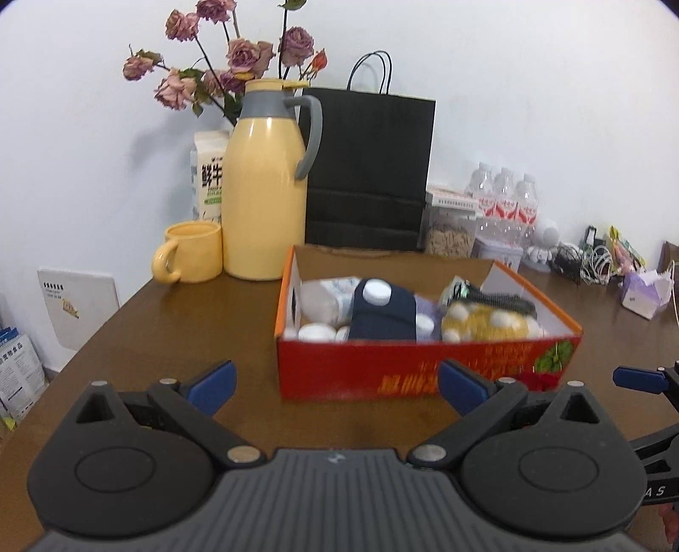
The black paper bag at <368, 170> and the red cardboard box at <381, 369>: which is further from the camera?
The black paper bag is further away.
